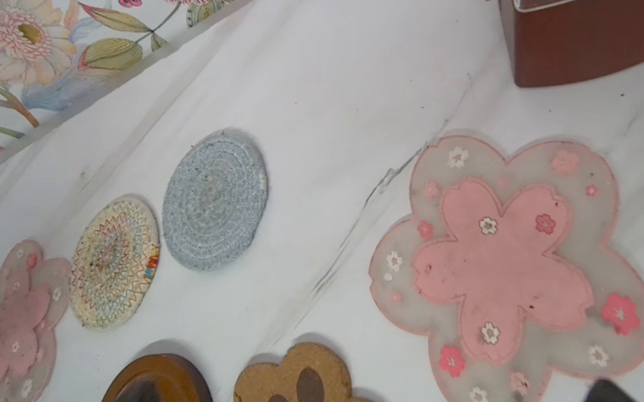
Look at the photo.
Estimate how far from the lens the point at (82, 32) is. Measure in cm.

47 cm.

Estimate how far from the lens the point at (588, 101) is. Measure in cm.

24 cm.

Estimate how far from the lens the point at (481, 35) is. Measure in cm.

28 cm.

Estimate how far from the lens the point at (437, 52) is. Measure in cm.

29 cm.

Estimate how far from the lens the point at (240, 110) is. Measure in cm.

38 cm.

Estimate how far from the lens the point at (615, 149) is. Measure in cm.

22 cm.

